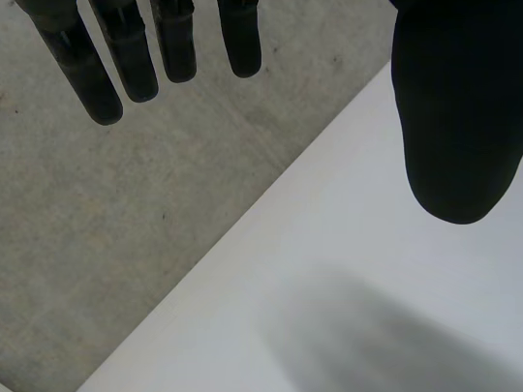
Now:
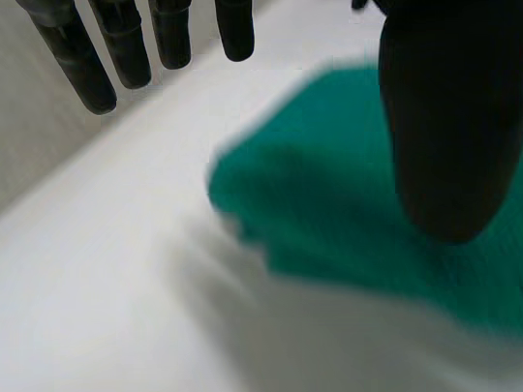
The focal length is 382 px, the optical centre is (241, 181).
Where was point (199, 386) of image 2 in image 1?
out of view
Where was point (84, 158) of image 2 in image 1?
[275, 184]
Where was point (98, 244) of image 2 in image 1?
[345, 255]
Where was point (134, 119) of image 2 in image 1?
[316, 142]
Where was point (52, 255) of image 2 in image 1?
[290, 271]
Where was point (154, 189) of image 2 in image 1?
[390, 195]
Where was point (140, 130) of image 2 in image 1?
[333, 148]
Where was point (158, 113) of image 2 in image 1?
[346, 130]
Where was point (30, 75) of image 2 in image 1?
[224, 113]
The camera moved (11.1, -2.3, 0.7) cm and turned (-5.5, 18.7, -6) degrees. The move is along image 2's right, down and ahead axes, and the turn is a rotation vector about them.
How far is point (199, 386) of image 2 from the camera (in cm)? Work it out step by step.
In image 1: out of view, so can't triangulate
Depth ≈ 20.1 cm
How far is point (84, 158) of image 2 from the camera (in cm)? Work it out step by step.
In image 1: (275, 184)
Lens distortion: small
Without the rotation = (275, 184) rotated by (5.5, -18.7, 6) degrees = (150, 144)
Shift in x = 150 - 84 = 66 px
Pixels from centre = 150 - 241 = -91 px
Depth = (focal length * move right - pixels from centre * move ahead) / shift = (382 * 11.1 - (-91) * 0.7) / 66 = (4240.2 - (-63.7)) / 66 = 4303.9 / 66 = 65.2 cm
